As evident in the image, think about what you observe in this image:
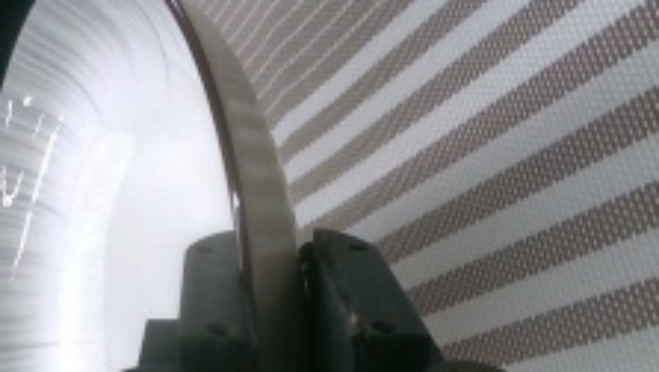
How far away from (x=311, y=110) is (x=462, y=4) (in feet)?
0.279

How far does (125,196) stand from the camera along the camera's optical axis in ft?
0.653

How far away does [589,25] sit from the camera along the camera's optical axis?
0.198m

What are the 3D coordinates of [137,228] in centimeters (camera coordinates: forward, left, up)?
(19.4, 6.0, -1.3)

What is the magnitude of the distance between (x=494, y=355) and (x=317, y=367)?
13.0 centimetres

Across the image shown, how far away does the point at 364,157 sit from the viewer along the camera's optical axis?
0.264 metres

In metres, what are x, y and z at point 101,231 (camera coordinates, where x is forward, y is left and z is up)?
(0.208, 0.077, -0.015)

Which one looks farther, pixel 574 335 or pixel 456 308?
pixel 456 308

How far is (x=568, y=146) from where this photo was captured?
197 millimetres

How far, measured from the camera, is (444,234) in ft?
0.743

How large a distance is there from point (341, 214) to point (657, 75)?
4.90 inches

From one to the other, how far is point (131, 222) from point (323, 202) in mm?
102

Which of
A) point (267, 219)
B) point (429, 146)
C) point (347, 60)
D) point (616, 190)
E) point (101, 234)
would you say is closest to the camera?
point (267, 219)

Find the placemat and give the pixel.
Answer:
(551, 104)

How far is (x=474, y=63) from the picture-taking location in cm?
22.8

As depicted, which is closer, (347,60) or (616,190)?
(616,190)

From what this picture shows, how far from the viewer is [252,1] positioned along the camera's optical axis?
0.352m

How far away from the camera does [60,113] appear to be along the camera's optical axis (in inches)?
8.09
